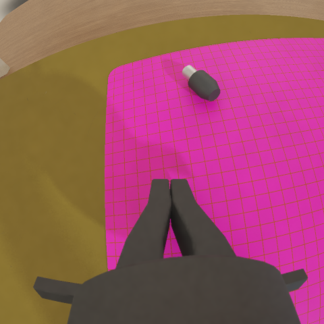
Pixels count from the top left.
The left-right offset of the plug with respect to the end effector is 1.0 inches to the right.
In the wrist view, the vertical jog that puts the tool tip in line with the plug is 2.2 inches up.
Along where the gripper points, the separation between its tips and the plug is 1.8 inches.
